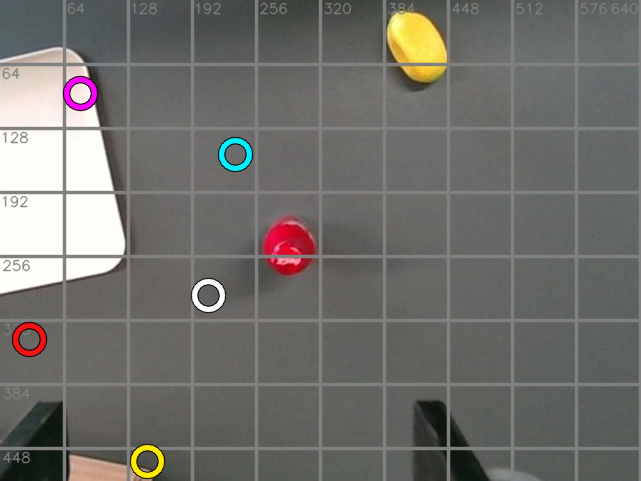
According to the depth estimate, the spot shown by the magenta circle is 657 mm from the camera.
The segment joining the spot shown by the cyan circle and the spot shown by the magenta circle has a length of 196 mm.
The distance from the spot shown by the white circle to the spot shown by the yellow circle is 217 mm.
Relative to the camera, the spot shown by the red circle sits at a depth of 680 mm.
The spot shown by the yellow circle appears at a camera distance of 705 mm.
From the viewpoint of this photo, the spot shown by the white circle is 691 mm away.
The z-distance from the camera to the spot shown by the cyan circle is 678 mm.
